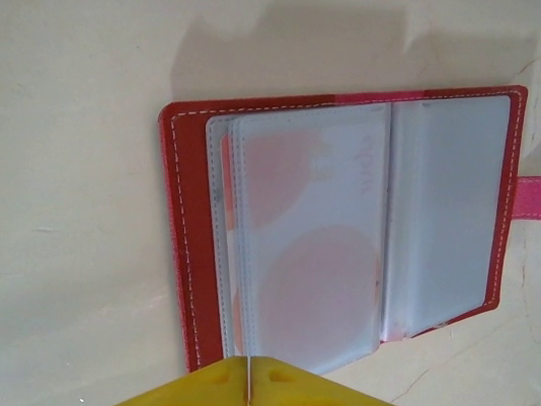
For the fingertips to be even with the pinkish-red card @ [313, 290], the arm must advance 1.6 inches.
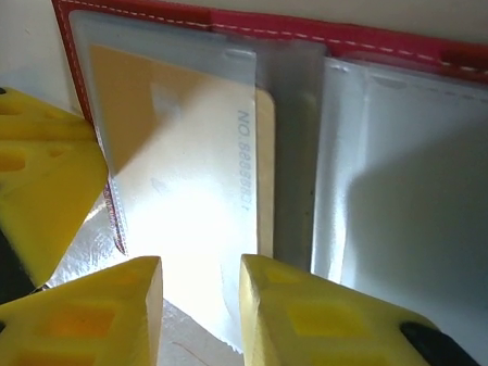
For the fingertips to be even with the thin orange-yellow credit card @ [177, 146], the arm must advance 0.9 inches.
